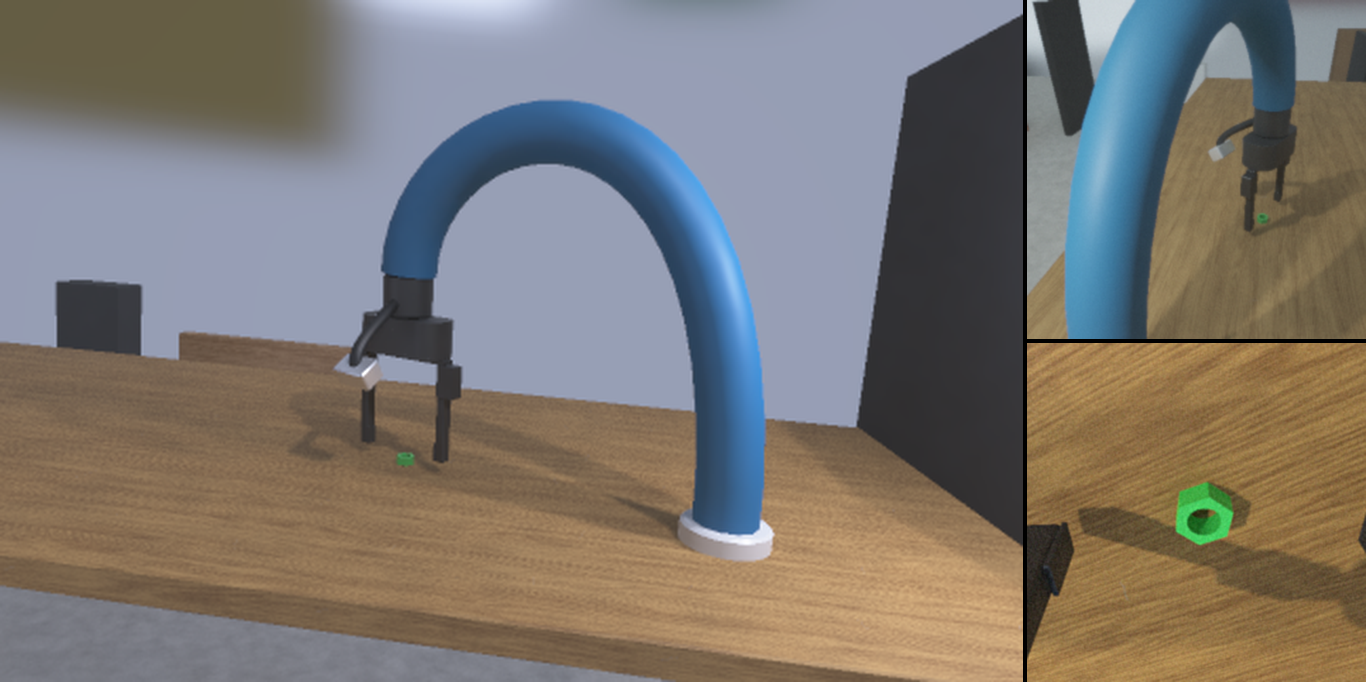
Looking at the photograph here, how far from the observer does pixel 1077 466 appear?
13.1 centimetres

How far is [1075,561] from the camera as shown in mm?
159

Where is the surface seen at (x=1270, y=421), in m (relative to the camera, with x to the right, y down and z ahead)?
(0.024, -0.030, 0.122)

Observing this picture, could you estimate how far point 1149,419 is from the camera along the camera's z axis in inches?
4.75

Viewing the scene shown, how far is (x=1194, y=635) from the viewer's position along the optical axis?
0.193 metres

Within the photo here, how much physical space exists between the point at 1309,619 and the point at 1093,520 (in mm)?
116

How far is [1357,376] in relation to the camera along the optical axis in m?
0.114

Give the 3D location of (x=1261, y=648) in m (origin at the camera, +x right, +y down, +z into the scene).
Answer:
(0.034, 0.072, 0.201)

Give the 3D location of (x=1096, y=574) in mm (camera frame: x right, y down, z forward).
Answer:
(-44, 27, 164)

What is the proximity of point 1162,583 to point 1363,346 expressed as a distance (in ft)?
0.394

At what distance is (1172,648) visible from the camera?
0.199 m

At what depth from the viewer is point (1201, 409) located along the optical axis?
119 millimetres

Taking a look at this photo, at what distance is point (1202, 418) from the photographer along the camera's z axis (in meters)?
0.121

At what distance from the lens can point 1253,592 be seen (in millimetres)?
174
